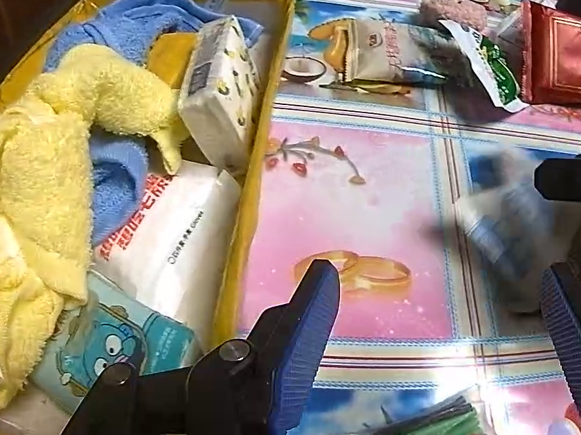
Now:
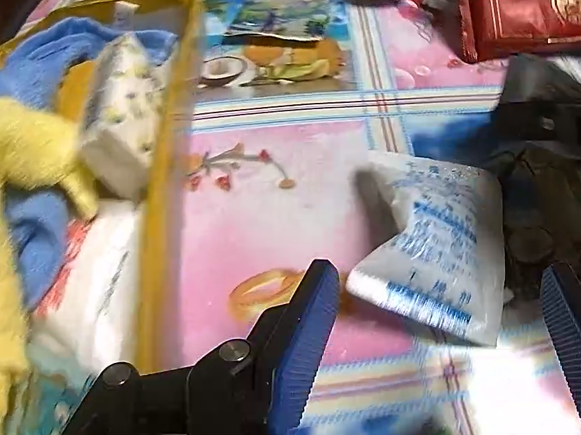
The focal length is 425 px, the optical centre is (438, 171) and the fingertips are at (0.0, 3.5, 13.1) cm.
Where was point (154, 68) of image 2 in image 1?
[248, 53]
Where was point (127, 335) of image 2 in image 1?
[192, 288]
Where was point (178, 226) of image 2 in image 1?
[258, 197]
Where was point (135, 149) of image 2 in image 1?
[235, 121]
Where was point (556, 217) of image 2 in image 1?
out of view
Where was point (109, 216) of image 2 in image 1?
[189, 176]
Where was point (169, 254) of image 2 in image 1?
[255, 219]
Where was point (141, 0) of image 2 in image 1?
out of view
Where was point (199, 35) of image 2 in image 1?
[288, 33]
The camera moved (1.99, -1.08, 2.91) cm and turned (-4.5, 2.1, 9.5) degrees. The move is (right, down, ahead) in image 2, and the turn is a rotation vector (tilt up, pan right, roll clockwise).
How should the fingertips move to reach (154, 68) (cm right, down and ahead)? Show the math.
Match in image 1: (248, 53)
Lens distortion: too large to triangulate
Depth by eye ~ 17.0 cm
Right of the camera ~ -14.0 cm
Down from the camera ~ -5.1 cm
From the fingertips = (right, down, depth) - fingertips = (-14.0, -5.1, 17.0) - (0.0, 3.5, 13.1) = (-14.0, -8.6, 3.9) cm
Between the fingers? no
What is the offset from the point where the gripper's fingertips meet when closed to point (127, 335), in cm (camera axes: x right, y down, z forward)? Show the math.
Match in image 1: (192, 288)
Lens distortion: too large to triangulate
Depth by eye ~ 12.3 cm
Right of the camera ~ -12.1 cm
Down from the camera ~ 6.4 cm
From the fingertips = (right, down, depth) - fingertips = (-12.1, 6.4, 12.3) - (0.0, 3.5, 13.1) = (-12.1, 2.9, -0.8) cm
Between the fingers? no
